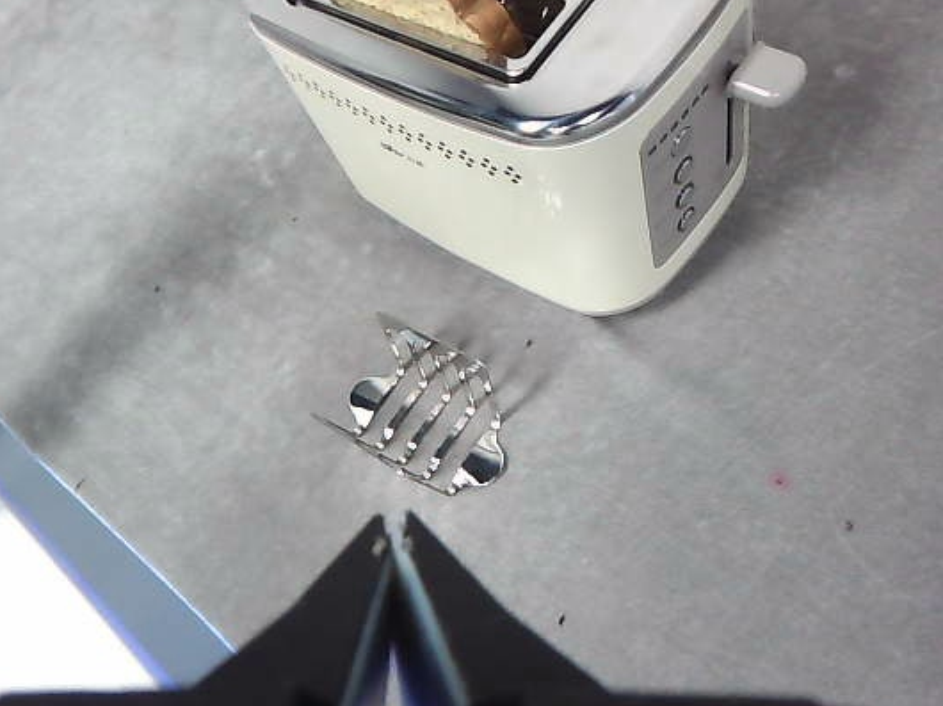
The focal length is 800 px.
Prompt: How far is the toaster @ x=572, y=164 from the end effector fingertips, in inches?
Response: About 10.2 inches.

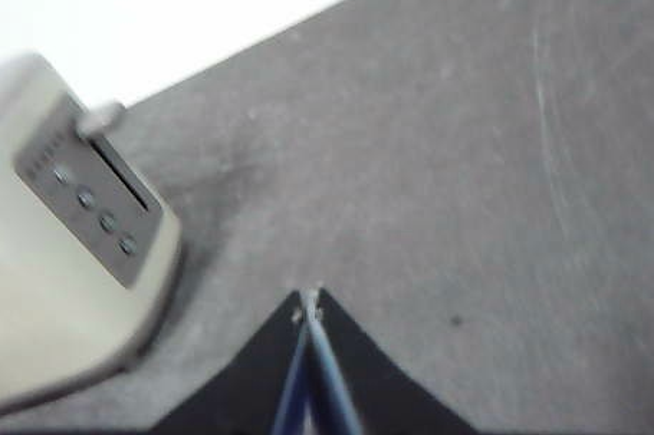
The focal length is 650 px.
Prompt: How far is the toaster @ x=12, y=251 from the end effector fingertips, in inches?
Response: About 11.3 inches.

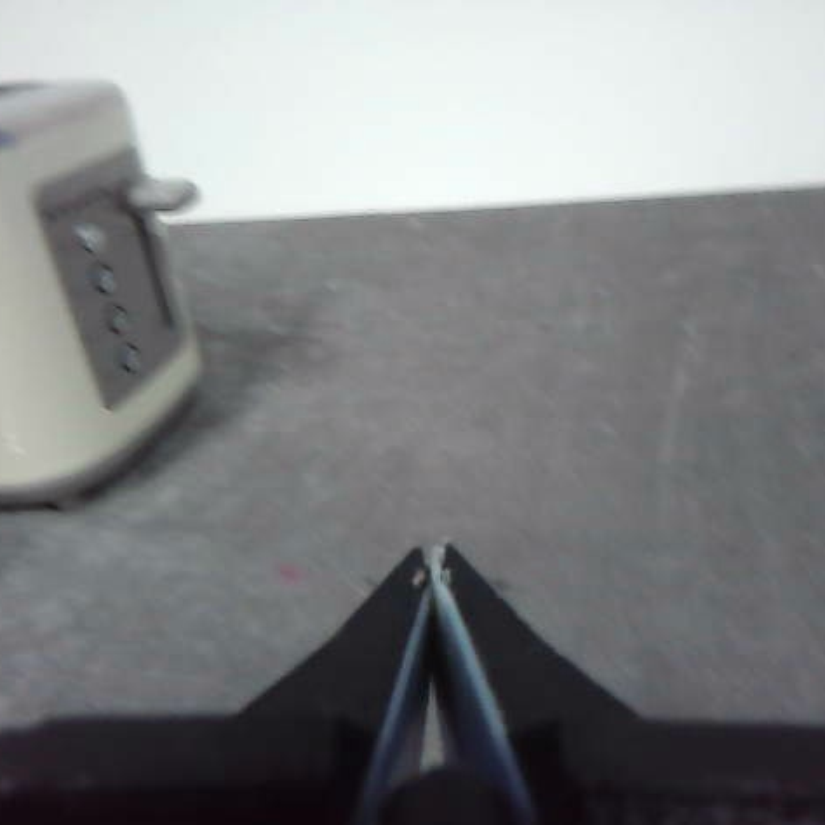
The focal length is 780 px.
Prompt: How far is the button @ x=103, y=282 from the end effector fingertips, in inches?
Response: About 11.9 inches.

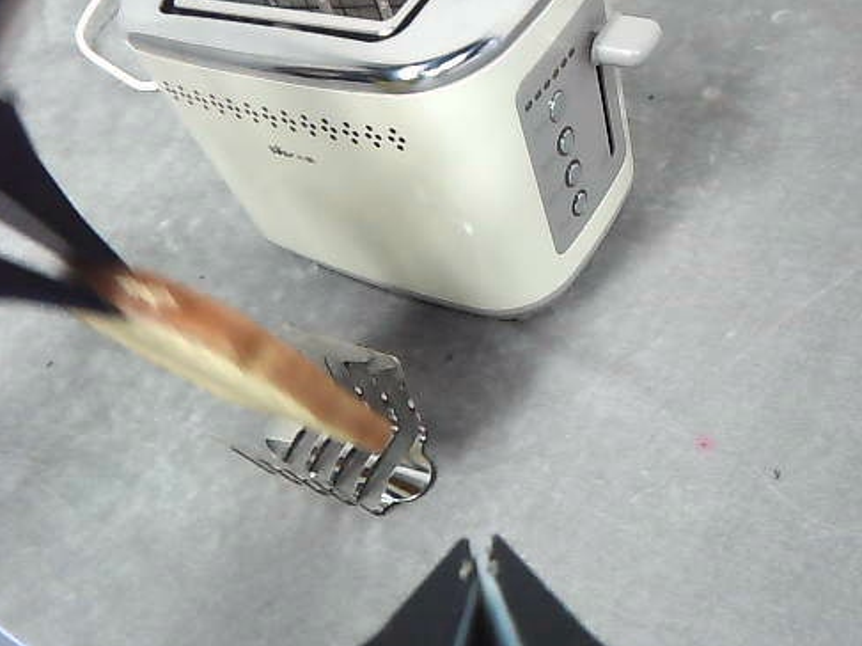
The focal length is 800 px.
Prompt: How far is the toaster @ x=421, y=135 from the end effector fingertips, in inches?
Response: About 10.7 inches.

